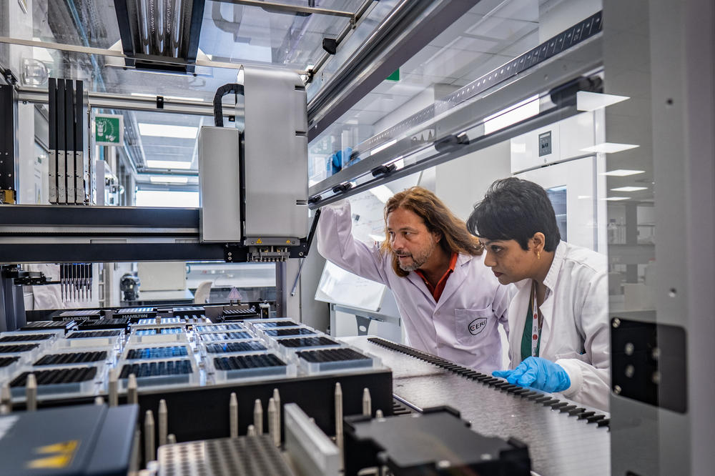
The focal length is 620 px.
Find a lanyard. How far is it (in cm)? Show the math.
Location: (534, 321)
Endpoints: (534, 281), (535, 356)
Size in the image = √((535 - 534)² + (356 - 281)²) = 75 px
True size ≈ 21.3 cm
Distance = focal length · true size / size in the image = 620 · 21.3 / 75 = 176.1 cm
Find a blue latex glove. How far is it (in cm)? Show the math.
Location: (537, 375)
Endpoints: (492, 372), (570, 379)
Size in the image = √((570 - 492)² + (379 - 372)²) = 78 px
True size ≈ 16.1 cm
Distance = focal length · true size / size in the image = 620 · 16.1 / 78 = 128.0 cm
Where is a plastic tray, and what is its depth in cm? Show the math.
Location: (61, 387)
Endpoints: (10, 384), (103, 377)
Size in the image = √((103 - 10)² + (384 - 377)²) = 93 px
True size ≈ 12.2 cm
Distance = focal length · true size / size in the image = 620 · 12.2 / 93 = 81.3 cm
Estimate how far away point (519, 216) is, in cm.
185.4
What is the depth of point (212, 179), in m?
1.320
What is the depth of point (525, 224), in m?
1.841
